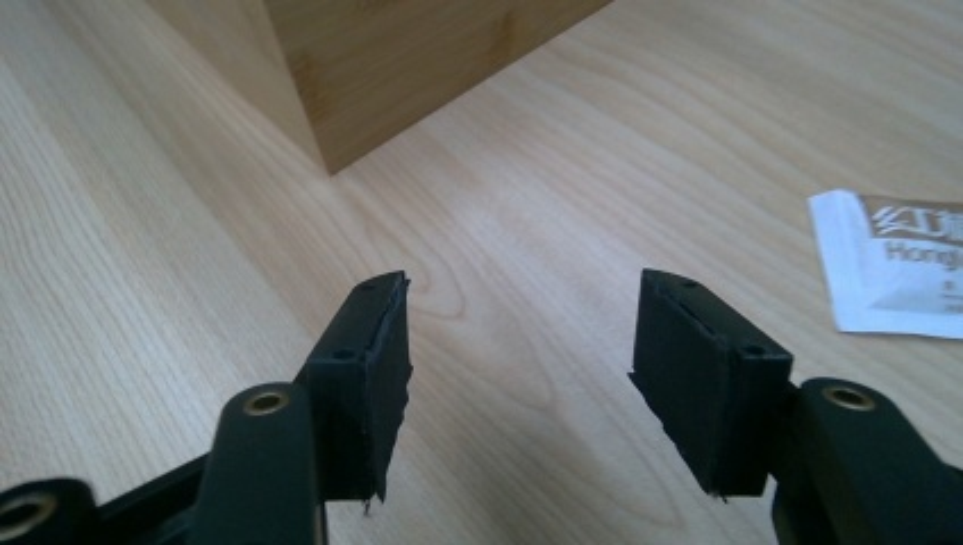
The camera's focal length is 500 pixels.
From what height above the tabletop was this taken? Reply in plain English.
The camera is 13.1 cm above the tabletop.
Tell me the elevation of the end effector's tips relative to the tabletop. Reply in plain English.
To bring its tips level with the tabletop, the hand must descend 3.0 cm.
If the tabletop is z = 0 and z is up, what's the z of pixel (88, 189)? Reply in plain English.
Relative to the tabletop, the height of pixel (88, 189) is 0.0 cm.
